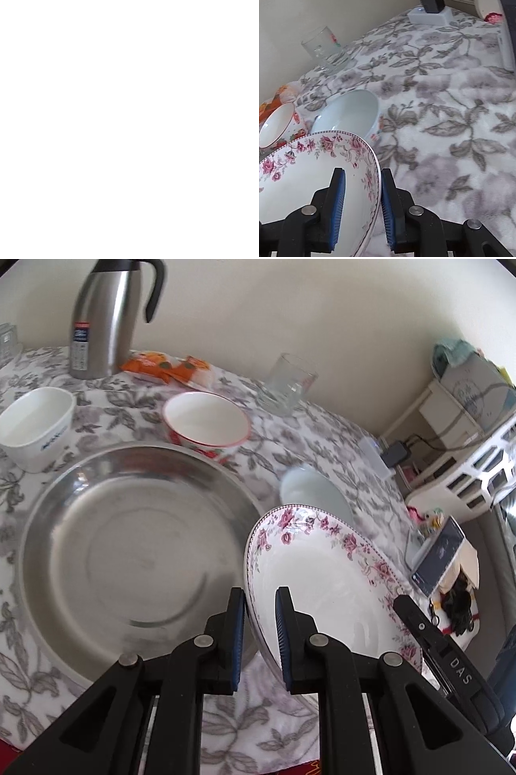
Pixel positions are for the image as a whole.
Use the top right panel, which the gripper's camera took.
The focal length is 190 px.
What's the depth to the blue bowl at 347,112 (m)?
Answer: 0.300 m
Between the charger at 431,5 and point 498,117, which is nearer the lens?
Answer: point 498,117
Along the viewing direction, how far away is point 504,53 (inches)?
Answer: 10.4 in
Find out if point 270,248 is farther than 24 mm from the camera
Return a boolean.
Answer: true
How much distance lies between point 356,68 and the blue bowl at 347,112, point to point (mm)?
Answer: 163 mm
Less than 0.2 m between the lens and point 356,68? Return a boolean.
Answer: false
